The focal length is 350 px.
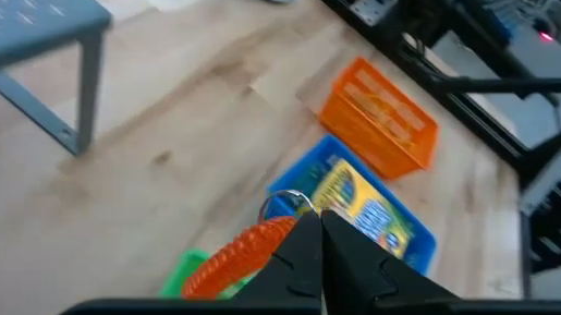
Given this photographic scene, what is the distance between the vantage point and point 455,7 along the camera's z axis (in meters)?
0.881

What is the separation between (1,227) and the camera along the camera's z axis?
23.3 centimetres

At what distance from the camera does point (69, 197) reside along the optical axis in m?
0.263

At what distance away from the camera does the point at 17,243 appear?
0.232 meters

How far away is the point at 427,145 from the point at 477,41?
0.592 m

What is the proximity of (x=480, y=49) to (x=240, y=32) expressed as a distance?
0.708m

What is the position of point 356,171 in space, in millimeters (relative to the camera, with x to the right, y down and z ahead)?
(76, 14, 349)

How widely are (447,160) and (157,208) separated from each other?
1.491 feet

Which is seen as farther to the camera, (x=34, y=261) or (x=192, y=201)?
(x=192, y=201)

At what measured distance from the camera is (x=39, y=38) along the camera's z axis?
6.54 inches

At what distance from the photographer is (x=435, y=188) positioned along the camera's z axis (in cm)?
49.9

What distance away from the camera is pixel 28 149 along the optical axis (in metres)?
0.268

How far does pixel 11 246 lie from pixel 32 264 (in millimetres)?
17

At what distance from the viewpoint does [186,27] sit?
43.0 centimetres

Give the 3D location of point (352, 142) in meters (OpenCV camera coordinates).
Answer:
(0.091, -0.019, 0.444)

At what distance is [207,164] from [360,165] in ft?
0.492

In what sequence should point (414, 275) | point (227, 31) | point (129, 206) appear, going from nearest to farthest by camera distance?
1. point (414, 275)
2. point (129, 206)
3. point (227, 31)

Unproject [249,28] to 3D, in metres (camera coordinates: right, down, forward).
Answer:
(-0.042, -0.178, 0.492)

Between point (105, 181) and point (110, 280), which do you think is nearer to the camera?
point (110, 280)

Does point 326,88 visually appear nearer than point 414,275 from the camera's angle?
No

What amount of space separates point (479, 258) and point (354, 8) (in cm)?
46.9

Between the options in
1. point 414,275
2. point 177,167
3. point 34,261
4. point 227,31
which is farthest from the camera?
point 227,31

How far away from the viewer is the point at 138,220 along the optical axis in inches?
10.94
